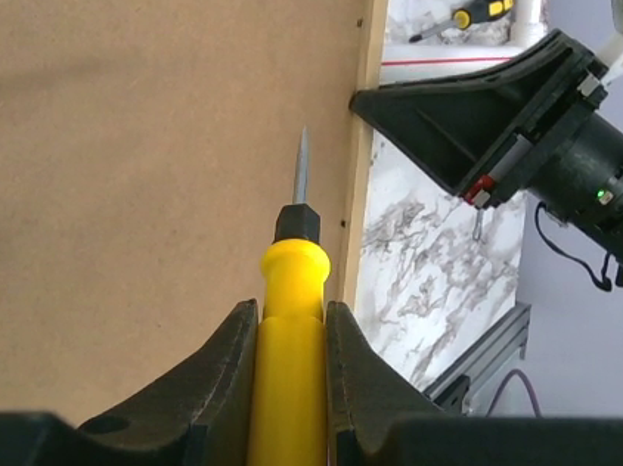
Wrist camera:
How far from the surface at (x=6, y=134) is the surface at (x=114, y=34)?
About 5.4 centimetres
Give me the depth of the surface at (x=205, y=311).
About 29.7 centimetres
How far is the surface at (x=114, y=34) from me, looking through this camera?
About 21.4 centimetres
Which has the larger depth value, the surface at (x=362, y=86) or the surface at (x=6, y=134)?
The surface at (x=362, y=86)
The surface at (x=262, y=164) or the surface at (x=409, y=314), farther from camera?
The surface at (x=409, y=314)
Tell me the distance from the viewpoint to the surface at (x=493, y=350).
About 76.4 centimetres
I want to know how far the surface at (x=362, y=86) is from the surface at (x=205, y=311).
About 16.2 centimetres
